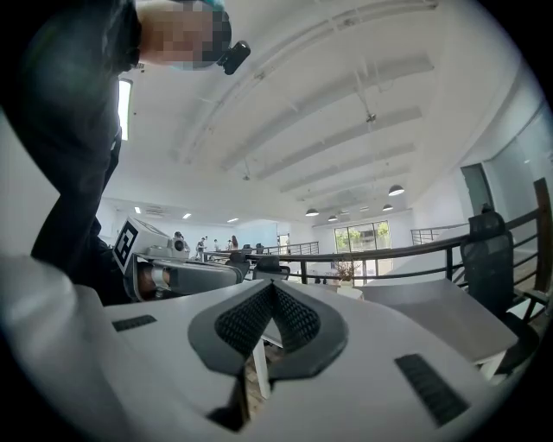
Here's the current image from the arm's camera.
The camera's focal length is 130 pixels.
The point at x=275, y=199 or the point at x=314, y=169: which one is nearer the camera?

the point at x=314, y=169

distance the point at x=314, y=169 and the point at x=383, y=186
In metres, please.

3.34 m

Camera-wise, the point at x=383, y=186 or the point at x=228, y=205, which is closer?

the point at x=228, y=205

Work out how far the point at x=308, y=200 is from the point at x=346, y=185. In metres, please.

1.94 m

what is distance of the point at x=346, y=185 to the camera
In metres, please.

4.89 m

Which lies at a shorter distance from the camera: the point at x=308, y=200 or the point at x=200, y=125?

the point at x=200, y=125

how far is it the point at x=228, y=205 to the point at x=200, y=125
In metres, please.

2.25 m

